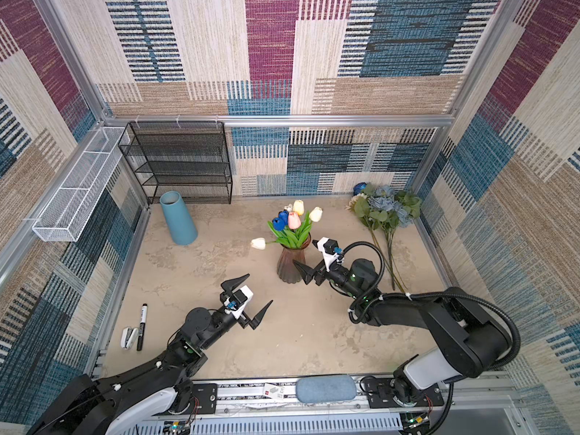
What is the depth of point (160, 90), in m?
0.891
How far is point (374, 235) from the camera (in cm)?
110.2
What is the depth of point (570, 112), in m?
0.606
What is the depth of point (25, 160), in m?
0.654
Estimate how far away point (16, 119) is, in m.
0.629
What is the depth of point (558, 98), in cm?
63.0
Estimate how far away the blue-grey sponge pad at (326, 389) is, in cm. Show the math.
Opposite edges: (295, 389), (356, 389)
True span ≈ 16.1 cm
Span in pixels = 356 − 295 = 61 px
Focal length ≈ 280 px
Distance = focal length × true span / span in pixels = 280 × 16.1 / 61 = 73.9 cm
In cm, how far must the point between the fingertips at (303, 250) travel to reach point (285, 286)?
18.1
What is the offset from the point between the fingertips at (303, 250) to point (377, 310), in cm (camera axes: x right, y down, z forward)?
15.2, 12.4, -18.9
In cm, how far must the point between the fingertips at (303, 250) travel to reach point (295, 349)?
30.2
